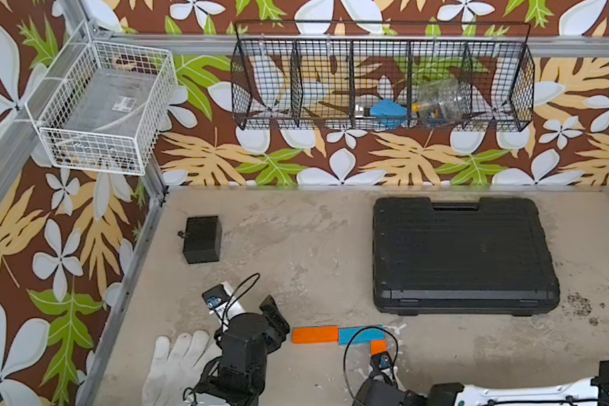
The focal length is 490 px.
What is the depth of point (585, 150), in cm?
118.6
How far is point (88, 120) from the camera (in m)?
0.855
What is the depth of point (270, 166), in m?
1.222
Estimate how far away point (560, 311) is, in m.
1.012
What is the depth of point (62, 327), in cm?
88.2
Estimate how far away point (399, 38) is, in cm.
93.8
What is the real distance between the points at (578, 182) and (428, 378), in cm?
69.2
